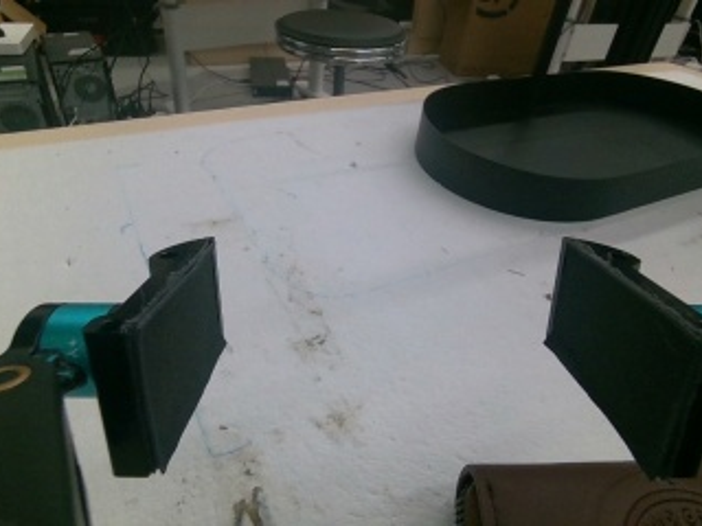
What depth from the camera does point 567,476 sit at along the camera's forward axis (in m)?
0.137

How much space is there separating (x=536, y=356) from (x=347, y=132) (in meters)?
0.230

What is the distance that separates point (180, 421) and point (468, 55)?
9.133 feet

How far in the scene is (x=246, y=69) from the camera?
2269mm

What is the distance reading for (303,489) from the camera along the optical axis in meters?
0.152

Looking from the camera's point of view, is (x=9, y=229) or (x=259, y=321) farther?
(x=9, y=229)

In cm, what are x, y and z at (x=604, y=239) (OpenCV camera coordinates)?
(14.9, -1.4, 28.1)

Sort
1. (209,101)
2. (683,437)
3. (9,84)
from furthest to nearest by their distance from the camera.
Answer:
(209,101)
(9,84)
(683,437)

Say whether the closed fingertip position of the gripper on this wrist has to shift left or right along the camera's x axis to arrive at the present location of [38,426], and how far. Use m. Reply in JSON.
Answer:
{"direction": "left", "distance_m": 0.044}

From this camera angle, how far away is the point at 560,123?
418 mm

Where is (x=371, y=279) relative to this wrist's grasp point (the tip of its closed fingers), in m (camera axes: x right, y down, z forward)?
(0.002, 0.001, 0.122)

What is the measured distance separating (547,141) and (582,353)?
0.332 meters

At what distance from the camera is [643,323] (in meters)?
0.077

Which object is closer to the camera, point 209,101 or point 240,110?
point 240,110

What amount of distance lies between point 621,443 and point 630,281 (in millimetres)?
125

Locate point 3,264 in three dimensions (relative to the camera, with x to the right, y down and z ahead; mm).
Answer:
(-165, 1, 221)

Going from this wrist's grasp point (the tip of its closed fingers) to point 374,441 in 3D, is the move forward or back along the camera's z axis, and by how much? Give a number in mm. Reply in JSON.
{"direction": "forward", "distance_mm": 54}

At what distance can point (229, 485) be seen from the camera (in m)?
0.151

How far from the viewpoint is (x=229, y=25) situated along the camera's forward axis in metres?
1.753

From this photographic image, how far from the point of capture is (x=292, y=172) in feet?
1.024

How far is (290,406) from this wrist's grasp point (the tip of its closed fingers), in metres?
0.083

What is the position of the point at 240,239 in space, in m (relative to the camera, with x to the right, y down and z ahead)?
(-0.058, -0.012, 0.251)

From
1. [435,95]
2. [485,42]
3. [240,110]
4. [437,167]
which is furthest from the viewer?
[485,42]

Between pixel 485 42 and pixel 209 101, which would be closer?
pixel 209 101

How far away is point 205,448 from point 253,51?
2.436 m

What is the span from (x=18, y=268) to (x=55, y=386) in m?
0.198

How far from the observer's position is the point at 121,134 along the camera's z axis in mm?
335
